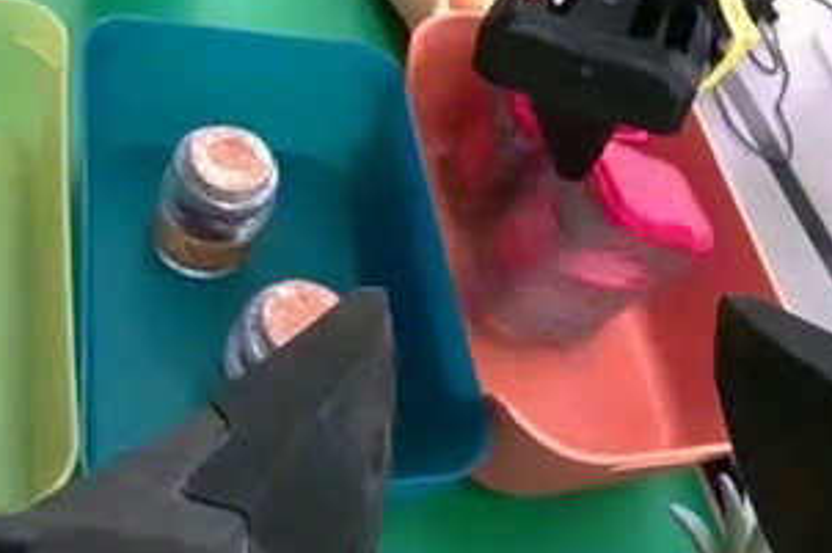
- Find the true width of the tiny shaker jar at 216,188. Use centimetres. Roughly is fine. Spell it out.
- Four centimetres
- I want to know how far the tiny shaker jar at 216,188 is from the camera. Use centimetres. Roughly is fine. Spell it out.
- Thirty-two centimetres
